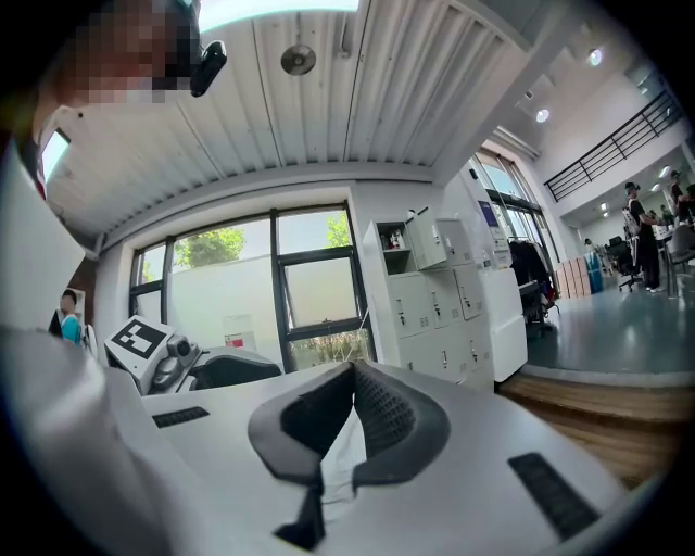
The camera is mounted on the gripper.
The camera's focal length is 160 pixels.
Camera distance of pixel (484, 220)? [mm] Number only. 2131
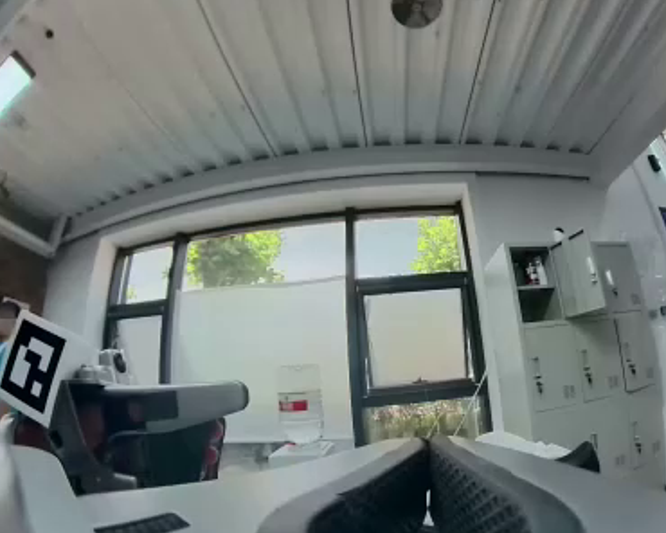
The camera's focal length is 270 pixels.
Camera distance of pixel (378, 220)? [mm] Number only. 2456
